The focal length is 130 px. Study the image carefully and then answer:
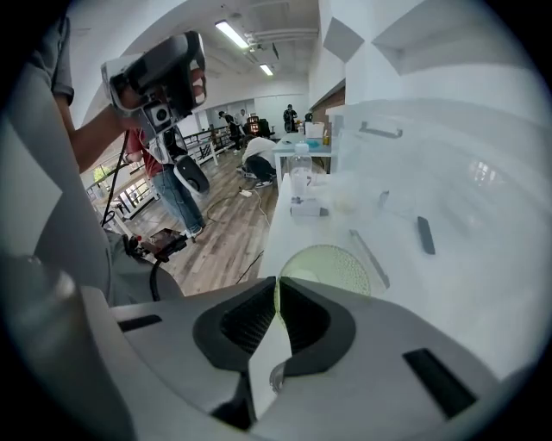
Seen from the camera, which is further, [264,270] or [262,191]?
[262,191]

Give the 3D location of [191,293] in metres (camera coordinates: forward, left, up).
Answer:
(0.926, 0.739, -0.674)

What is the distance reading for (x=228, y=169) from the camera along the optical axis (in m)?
3.230

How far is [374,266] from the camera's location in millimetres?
238

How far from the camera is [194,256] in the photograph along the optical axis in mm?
1226

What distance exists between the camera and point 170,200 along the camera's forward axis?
1135 millimetres

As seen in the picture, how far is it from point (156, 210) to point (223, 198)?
5.108ft

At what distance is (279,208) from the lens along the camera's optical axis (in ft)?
1.438

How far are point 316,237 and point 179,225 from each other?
6.592 ft

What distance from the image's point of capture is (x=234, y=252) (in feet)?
4.088

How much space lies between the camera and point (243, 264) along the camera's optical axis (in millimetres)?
1140

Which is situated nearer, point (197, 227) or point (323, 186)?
point (323, 186)

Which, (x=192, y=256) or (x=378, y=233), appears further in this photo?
(x=192, y=256)

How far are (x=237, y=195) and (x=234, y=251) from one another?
1.132 metres

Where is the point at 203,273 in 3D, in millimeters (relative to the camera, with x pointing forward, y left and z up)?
(1077, 689, -538)

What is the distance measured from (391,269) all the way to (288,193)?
412 millimetres

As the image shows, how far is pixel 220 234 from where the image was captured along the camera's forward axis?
1.446 m
